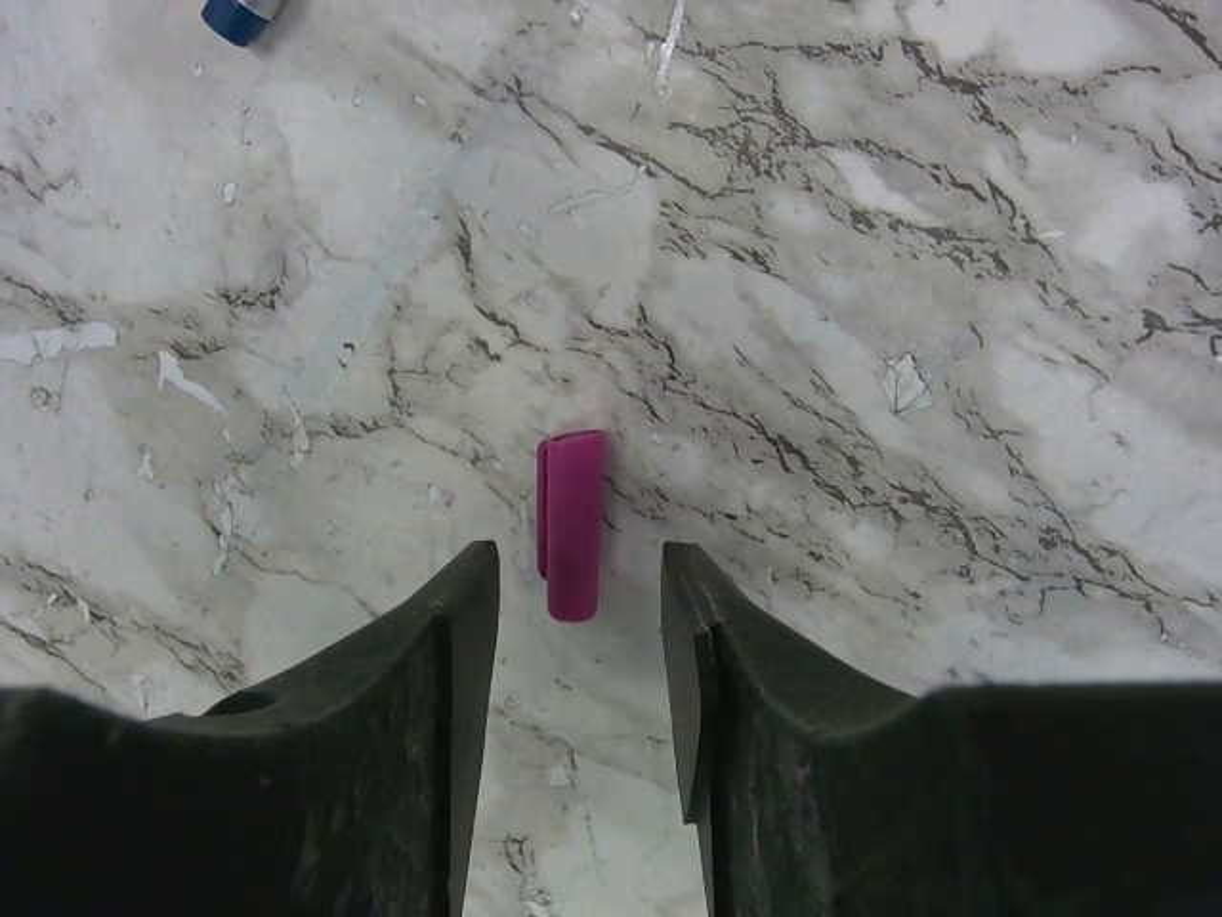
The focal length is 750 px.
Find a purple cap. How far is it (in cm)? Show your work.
Location: (573, 526)
Opposite edges: (565, 621), (572, 432)
Apparent size = sqrt((572 - 565)**2 + (621 - 432)**2) = 189 px
True size ~ 4.1 cm
Distance = focal length * true size / apparent size = 750 * 4.1 / 189 = 16.3 cm
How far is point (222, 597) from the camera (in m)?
0.188
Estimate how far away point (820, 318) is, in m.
0.142
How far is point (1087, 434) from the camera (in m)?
0.140
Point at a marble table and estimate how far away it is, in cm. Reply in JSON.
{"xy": [955, 285], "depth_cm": 13.6}
